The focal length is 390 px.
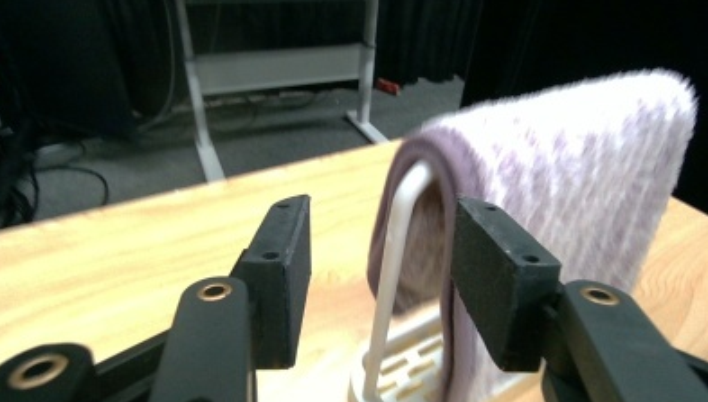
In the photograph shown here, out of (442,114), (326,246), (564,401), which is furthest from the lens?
(442,114)

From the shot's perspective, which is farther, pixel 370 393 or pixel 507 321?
pixel 370 393

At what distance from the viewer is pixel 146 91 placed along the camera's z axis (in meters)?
1.704

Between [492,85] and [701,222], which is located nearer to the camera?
[701,222]

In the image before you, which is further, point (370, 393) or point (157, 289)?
point (157, 289)

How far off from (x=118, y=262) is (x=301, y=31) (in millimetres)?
1770

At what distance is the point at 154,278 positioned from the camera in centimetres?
32.1

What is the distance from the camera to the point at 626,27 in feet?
3.556

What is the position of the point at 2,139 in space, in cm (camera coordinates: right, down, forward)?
(-125.8, -21.9, 136.1)

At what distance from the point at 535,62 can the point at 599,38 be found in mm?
220

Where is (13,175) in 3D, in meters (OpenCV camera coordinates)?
(-1.150, -0.085, 1.283)

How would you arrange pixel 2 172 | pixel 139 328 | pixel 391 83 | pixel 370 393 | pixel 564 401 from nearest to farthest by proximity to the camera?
pixel 564 401
pixel 370 393
pixel 139 328
pixel 2 172
pixel 391 83

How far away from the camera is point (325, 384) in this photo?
0.262 m

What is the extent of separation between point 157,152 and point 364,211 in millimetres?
1455

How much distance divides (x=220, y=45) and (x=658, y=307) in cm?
179.9

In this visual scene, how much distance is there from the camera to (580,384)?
0.063m

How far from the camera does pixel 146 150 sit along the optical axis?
1.593 m

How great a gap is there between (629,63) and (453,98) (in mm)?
1221

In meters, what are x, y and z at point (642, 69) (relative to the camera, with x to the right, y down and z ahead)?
(0.772, -0.353, 1.064)

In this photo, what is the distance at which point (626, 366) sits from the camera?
0.051 m

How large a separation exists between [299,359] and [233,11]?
5.741 ft

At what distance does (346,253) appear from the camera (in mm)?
360

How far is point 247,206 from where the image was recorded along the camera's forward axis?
40.2 centimetres
